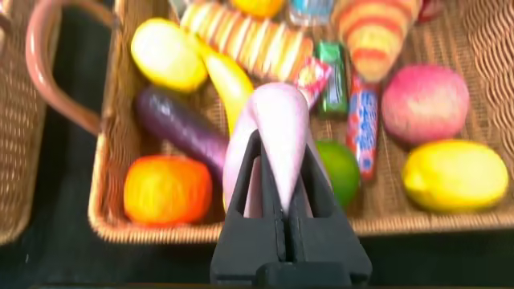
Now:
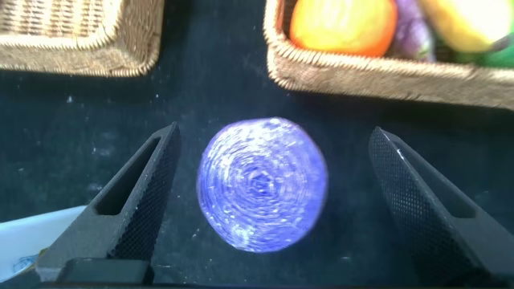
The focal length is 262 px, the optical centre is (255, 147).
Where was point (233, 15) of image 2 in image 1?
hidden
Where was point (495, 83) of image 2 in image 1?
hidden
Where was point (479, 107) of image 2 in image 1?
hidden
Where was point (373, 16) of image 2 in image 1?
[174, 196]
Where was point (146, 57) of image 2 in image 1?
[14, 226]
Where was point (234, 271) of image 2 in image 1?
out of view
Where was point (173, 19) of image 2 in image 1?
[46, 182]
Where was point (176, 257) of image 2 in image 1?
out of view
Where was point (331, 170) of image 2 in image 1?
out of view
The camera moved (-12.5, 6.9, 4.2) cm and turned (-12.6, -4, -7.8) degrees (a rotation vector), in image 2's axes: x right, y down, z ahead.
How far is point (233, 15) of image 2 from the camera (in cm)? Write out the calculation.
Same point in image 1: hidden, so can't triangulate
Depth by eye ≈ 24.6 cm
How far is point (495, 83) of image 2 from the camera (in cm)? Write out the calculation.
Same point in image 1: hidden, so can't triangulate
Depth by eye ≈ 17.1 cm
